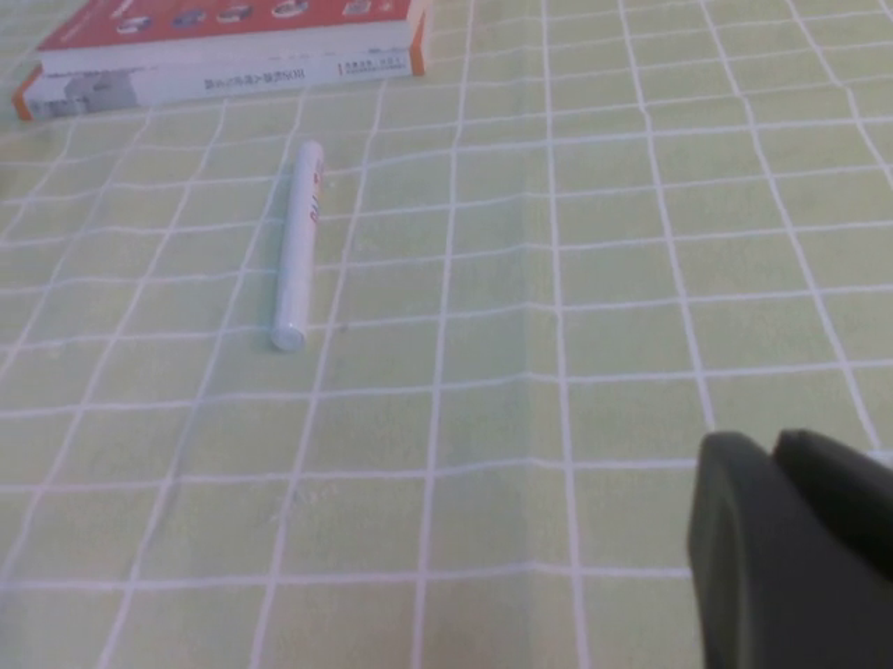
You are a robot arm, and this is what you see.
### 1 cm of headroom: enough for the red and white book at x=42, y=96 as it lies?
No

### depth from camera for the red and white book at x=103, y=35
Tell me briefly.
About 52.2 cm.

